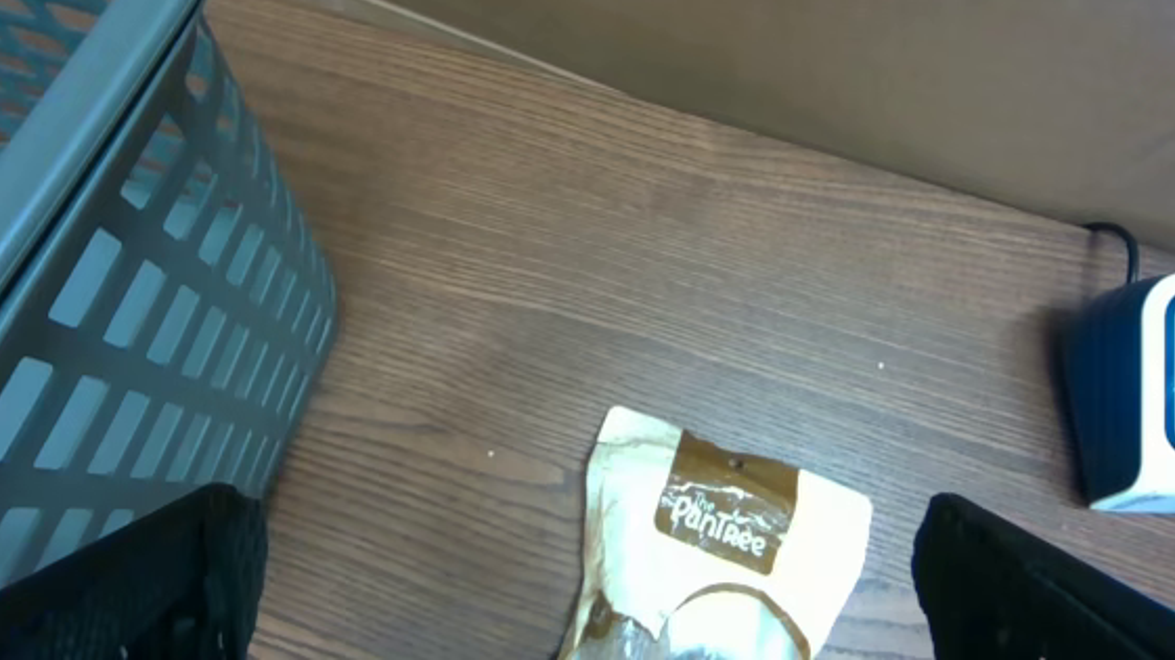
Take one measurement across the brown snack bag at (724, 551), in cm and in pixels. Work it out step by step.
Physical span ≈ 14.8 cm
Endpoints: (585, 532), (858, 571)
Span in pixels = sqrt((858 - 585)^2 + (571 - 532)^2) = 276 px
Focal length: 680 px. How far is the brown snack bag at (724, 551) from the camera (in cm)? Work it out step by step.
Distance from the camera = focal length * physical span / span in pixels = 680 * 14.8 / 276 = 36.5 cm
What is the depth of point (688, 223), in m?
0.448
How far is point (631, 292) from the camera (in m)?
0.430
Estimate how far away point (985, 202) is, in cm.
45.7
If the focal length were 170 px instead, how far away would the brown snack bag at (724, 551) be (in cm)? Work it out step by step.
Distance from the camera = focal length * physical span / span in pixels = 170 * 14.8 / 276 = 9.1 cm
